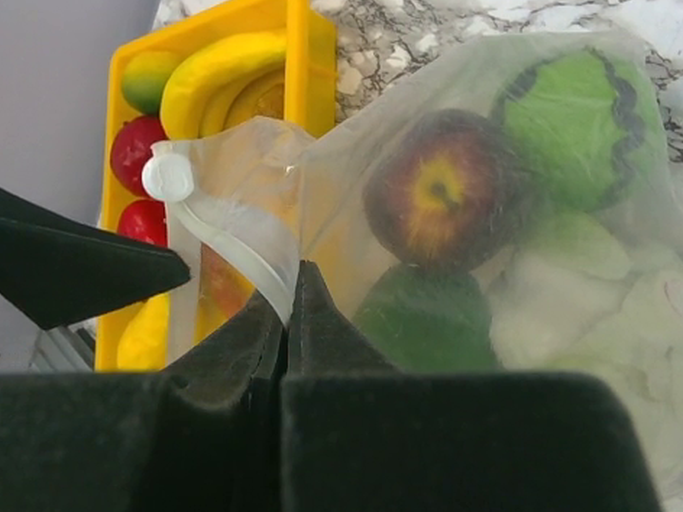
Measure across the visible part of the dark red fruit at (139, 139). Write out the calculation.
Real span ≈ 6.6 cm
Endpoints: (124, 183), (148, 115)
Span in the image = √((148 − 124)² + (183 − 115)²) = 72 px
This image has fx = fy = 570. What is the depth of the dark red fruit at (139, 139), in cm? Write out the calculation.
Depth = focal length × real span ÷ span in the image = 570 × 6.6 ÷ 72 = 52.2 cm
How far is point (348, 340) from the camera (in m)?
0.090
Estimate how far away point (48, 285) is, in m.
0.214
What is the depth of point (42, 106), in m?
0.624
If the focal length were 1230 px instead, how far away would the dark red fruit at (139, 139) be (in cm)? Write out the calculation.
Depth = focal length × real span ÷ span in the image = 1230 × 6.6 ÷ 72 = 112.8 cm
